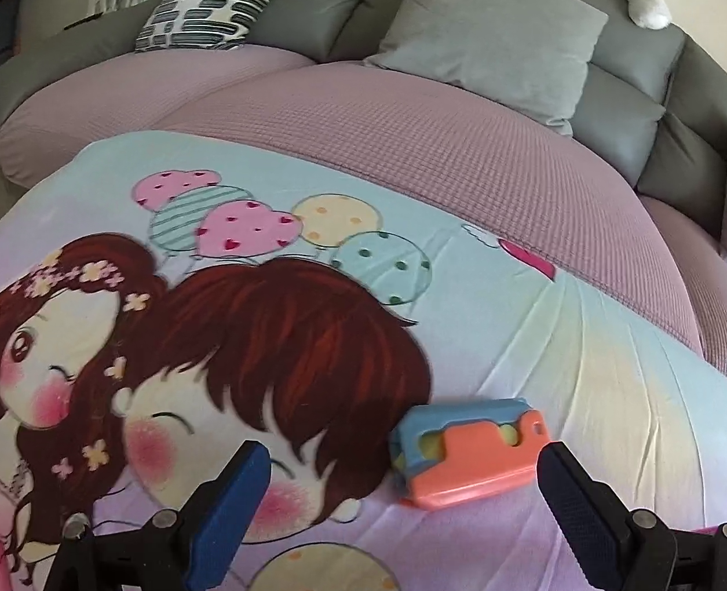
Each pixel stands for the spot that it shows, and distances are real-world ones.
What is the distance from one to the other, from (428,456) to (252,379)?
80 millimetres

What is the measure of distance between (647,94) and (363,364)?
3.124 feet

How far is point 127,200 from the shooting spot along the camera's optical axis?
0.209 m

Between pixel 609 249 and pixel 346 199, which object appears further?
pixel 609 249

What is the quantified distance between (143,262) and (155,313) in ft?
0.131

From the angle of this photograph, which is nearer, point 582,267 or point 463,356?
point 463,356

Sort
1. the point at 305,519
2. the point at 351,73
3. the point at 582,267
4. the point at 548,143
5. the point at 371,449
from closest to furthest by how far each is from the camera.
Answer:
the point at 305,519
the point at 371,449
the point at 582,267
the point at 548,143
the point at 351,73

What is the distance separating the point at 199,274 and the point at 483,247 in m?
0.186

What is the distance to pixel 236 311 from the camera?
6.54 inches

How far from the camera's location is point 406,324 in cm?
18.0

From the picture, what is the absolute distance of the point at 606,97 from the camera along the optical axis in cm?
56.7

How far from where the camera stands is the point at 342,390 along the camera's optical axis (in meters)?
0.151

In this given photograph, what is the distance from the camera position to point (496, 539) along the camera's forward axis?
0.117 meters

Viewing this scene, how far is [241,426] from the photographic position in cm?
13.3

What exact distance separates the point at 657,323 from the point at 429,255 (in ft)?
0.857

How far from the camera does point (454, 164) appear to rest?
33.9cm

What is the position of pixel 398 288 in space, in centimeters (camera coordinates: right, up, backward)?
(1.9, 0.4, -19.6)

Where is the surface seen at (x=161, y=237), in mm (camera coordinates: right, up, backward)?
(-122, 39, -190)

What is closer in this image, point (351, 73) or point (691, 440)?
point (691, 440)

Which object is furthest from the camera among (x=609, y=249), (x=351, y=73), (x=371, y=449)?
(x=351, y=73)

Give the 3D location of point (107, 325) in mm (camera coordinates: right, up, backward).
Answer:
(-130, -9, -146)

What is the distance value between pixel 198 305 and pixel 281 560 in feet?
0.400

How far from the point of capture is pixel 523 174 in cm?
36.1
